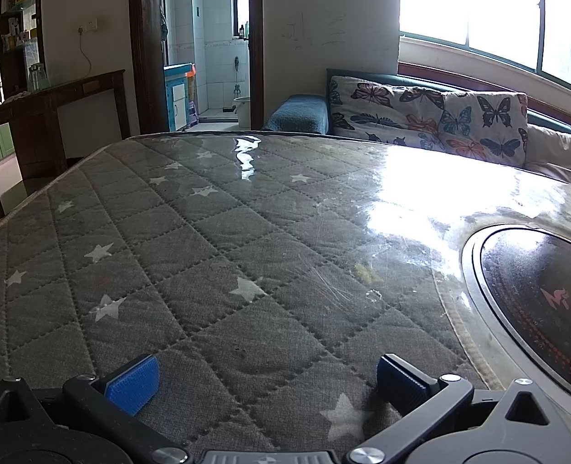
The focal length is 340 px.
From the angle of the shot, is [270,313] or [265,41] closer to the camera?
[270,313]

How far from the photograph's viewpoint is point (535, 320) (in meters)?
0.18

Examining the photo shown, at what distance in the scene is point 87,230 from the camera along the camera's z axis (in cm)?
26.0

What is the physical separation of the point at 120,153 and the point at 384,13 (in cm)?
178.7

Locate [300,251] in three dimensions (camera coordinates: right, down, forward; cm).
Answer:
(1.1, 1.4, 23.5)

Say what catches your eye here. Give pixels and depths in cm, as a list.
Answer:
- table (199, 248): 23.7 cm

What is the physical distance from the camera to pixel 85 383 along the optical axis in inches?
3.12

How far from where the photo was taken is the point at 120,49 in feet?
5.90

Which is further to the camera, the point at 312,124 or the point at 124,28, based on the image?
the point at 124,28

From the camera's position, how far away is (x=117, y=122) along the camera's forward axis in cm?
200.4

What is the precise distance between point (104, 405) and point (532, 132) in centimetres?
212.7

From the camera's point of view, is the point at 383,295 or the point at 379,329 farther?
the point at 383,295

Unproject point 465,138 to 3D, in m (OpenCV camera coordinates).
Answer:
(0.934, -0.513, 1.549)

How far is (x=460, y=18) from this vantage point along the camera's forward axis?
1.99m

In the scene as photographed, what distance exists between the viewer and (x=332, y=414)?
0.421 feet

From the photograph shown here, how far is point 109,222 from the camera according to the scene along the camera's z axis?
0.27 m

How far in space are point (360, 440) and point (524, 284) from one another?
0.19 metres

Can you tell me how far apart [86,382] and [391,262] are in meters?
0.20
